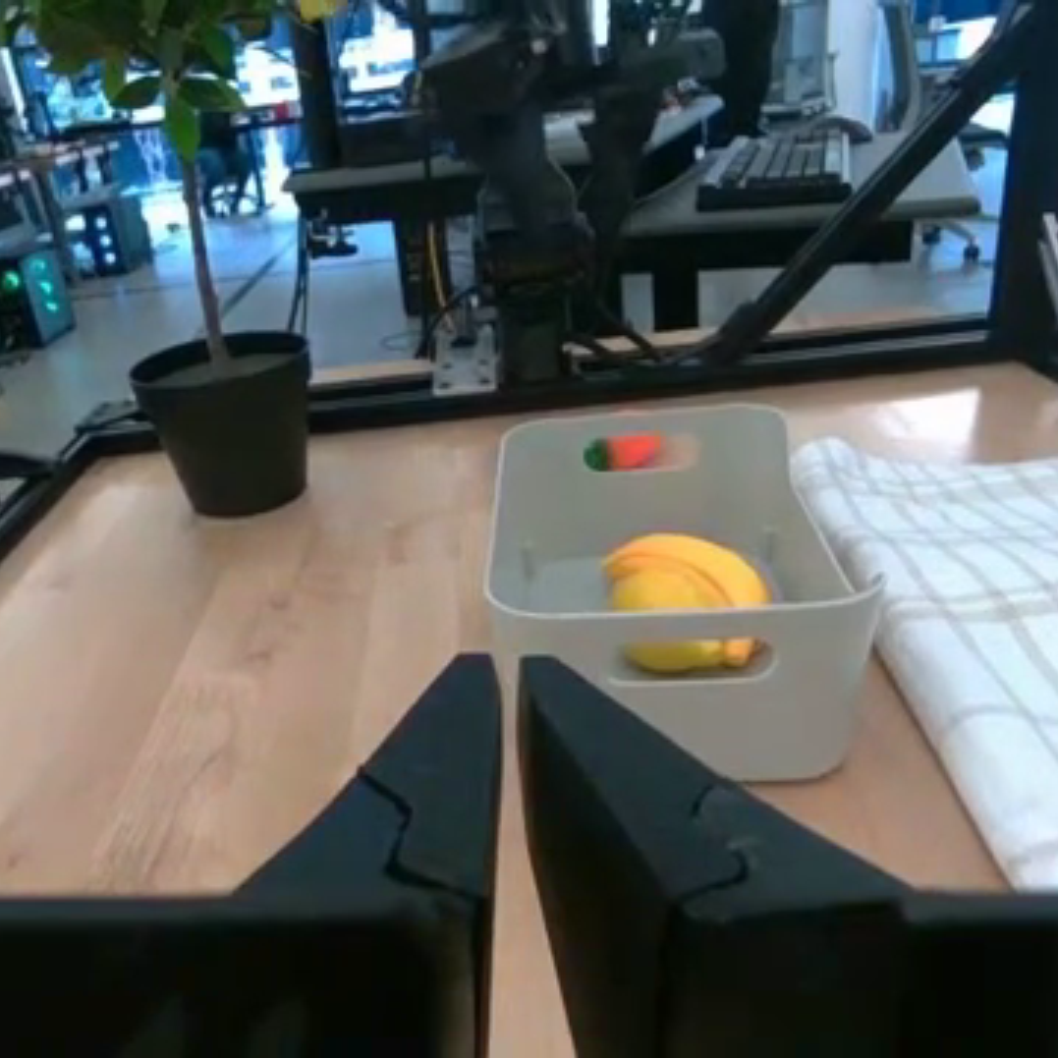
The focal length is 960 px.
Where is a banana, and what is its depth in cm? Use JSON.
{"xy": [670, 555], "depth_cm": 43.5}
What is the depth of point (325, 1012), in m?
0.036
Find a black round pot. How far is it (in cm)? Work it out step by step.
Pixel: (231, 417)
Opposite edges: (159, 439), (304, 412)
Apparent size = sqrt((304 - 159)^2 + (439 - 412)^2) = 147 px
Real size ≈ 9.4 cm
Distance = focal length * real size / apparent size = 960 * 9.4 / 147 = 61.4 cm
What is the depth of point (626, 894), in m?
0.069
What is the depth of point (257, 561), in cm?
57.2
